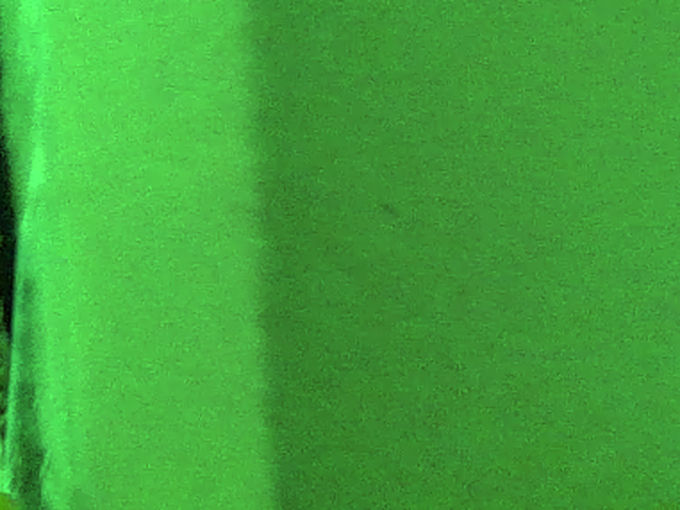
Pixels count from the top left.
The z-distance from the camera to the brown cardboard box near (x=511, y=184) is 9.3 centimeters.
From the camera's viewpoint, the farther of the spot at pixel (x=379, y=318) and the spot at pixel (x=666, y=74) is the spot at pixel (x=666, y=74).
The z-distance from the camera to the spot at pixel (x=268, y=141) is 8.0 centimeters.
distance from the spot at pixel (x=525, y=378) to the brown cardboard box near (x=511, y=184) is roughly 2.6 centimeters
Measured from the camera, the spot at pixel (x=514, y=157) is 9.3 centimeters away.
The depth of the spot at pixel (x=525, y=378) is 9.2 centimeters.
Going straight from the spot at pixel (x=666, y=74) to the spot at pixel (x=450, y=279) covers 5.3 centimeters.
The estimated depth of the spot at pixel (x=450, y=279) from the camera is 8.8 centimeters.
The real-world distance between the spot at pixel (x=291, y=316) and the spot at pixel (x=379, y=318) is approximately 1.1 centimeters.
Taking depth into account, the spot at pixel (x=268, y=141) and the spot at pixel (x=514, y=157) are 3.4 centimeters apart.
